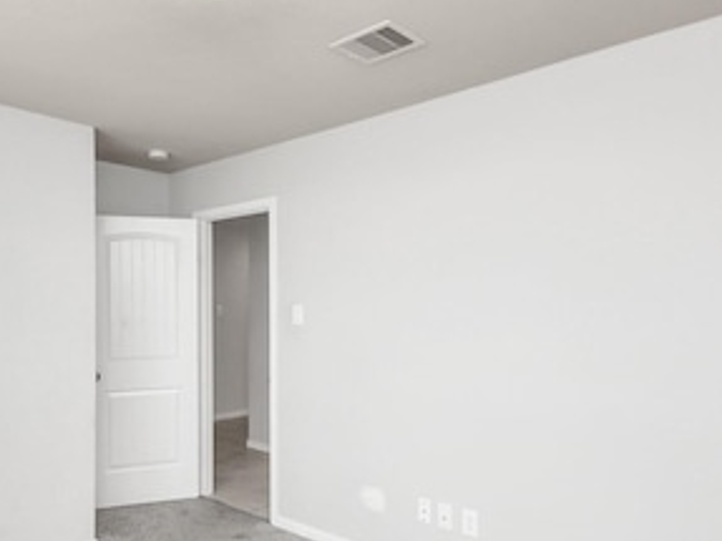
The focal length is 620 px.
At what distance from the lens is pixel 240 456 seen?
222 inches

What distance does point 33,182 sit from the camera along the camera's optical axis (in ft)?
10.3

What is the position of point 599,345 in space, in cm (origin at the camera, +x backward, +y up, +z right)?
(-256, -32, 94)

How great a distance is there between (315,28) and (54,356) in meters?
2.16

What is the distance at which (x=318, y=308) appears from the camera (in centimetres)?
364

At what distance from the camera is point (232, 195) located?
4.15m

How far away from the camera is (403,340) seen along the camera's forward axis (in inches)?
127

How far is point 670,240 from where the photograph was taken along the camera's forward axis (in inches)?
95.7

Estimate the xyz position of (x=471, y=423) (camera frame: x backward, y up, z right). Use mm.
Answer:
(-2936, -735, 505)

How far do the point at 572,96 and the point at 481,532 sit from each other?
195 centimetres

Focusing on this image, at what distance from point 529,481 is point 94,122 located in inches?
113

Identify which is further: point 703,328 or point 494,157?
point 494,157

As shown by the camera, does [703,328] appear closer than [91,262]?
Yes

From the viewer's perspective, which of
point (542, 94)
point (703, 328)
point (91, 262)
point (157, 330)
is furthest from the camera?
point (157, 330)

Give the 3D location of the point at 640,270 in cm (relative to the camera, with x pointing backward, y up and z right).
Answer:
(-249, -2, 105)

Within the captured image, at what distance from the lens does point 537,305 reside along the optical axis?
9.04ft

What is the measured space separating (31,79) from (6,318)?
3.82ft

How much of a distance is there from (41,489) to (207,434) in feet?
4.75

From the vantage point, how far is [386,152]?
3.35 m

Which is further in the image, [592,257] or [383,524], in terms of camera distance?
[383,524]

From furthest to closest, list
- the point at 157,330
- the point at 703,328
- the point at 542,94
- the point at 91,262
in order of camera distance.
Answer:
the point at 157,330, the point at 91,262, the point at 542,94, the point at 703,328

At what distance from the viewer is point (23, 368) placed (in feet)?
10.00

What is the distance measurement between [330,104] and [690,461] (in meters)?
2.21
